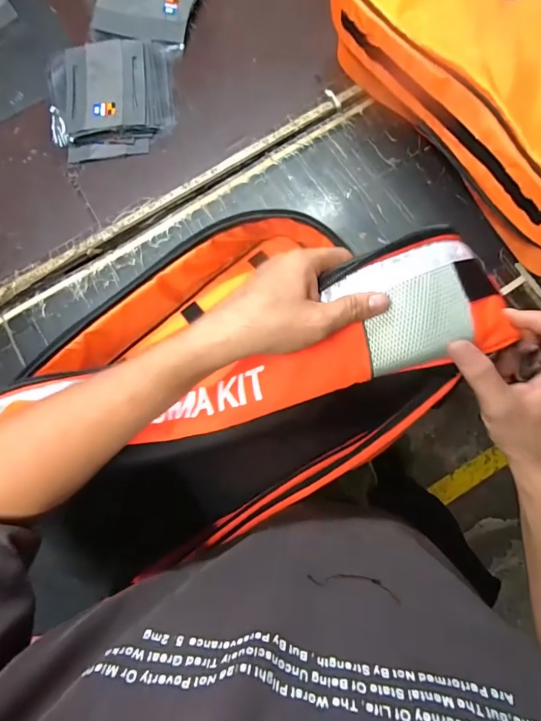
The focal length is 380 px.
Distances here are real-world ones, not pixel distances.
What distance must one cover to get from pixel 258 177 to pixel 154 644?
2.639ft

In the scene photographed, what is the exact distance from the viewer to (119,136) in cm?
81.5

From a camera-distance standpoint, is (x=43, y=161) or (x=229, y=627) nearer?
(x=229, y=627)

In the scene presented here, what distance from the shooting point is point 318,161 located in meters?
0.808

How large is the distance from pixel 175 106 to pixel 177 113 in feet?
0.067

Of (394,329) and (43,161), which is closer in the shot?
(394,329)

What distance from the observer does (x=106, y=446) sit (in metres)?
0.312

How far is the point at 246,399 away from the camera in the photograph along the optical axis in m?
0.342

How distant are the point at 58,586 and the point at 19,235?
682mm

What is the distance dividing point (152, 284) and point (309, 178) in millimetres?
399

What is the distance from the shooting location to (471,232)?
2.458 feet

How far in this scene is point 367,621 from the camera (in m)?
0.260

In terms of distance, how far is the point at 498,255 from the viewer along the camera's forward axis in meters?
0.723

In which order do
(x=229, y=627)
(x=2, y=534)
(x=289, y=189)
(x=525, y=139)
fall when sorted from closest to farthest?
(x=229, y=627)
(x=2, y=534)
(x=525, y=139)
(x=289, y=189)

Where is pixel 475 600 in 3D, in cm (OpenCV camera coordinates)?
(15.4, 17.8, 29.0)

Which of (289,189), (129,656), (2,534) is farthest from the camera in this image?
(289,189)

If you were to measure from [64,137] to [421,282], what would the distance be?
85.5cm

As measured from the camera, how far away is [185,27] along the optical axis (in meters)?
0.843

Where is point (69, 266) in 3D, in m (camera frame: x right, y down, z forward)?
(-0.417, -0.199, 0.807)

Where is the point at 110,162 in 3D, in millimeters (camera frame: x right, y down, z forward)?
(-344, -431, 824)

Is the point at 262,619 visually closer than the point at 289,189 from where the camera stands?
Yes

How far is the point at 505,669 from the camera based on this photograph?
0.750 feet

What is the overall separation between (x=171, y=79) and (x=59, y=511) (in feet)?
2.891
